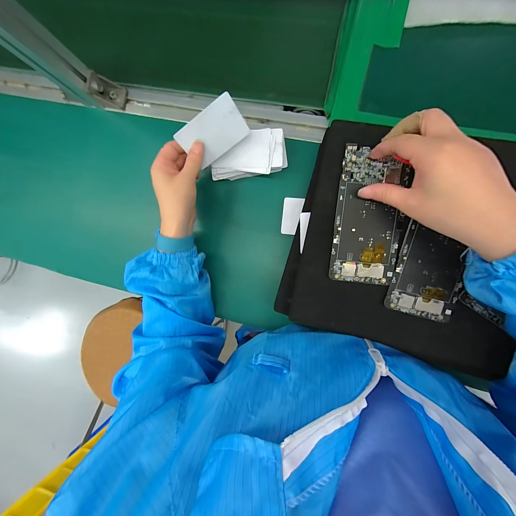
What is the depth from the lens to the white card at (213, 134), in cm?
29.7
